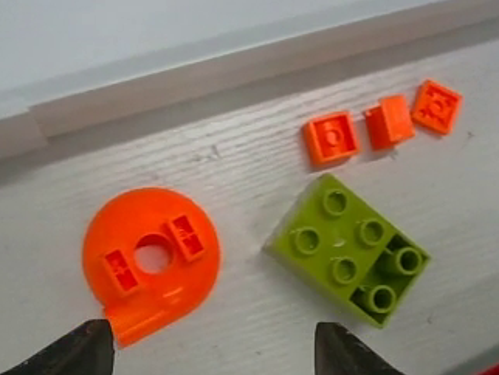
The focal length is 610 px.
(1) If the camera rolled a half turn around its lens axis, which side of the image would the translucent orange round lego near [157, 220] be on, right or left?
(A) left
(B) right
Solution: B
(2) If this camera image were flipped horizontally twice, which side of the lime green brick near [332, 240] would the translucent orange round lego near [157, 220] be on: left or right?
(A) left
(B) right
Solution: A
